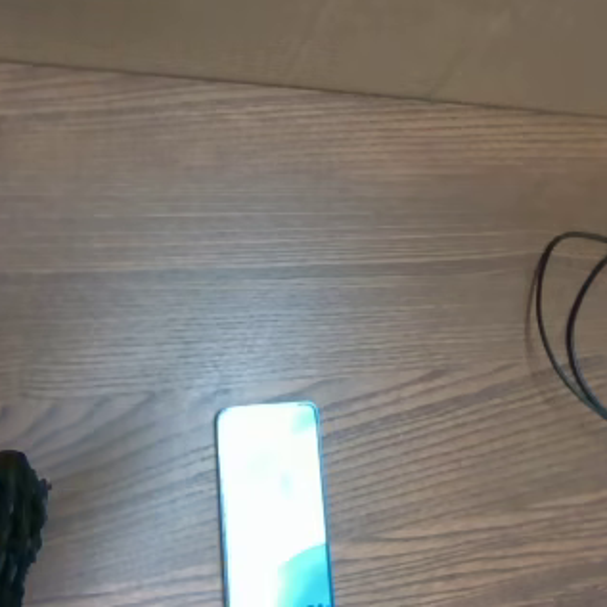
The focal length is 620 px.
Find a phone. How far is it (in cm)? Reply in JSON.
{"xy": [269, 433], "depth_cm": 45.7}
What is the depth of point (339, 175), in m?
0.548
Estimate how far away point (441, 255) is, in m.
0.563
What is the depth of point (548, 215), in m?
0.621
